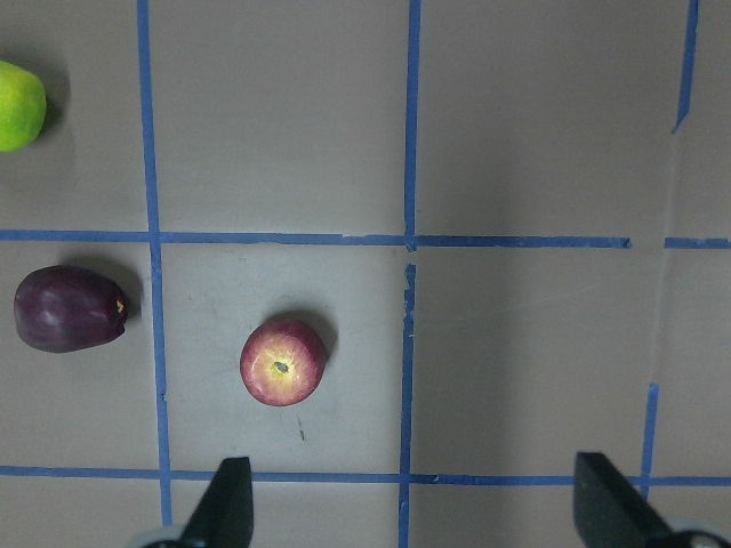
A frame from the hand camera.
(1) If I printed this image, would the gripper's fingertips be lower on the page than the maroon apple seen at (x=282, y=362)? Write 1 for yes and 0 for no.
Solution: 1.
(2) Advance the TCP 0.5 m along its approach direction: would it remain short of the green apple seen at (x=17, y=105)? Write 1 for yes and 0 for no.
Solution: 0
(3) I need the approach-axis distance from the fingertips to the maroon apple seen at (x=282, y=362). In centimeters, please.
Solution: Approximately 28.8 cm.
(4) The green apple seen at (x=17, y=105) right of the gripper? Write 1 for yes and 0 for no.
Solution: 0
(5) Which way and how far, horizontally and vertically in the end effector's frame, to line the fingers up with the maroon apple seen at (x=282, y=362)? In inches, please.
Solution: You'd move 3.5 in to the left and 1.9 in down.
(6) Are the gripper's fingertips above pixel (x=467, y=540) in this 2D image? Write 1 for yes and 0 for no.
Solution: 1.
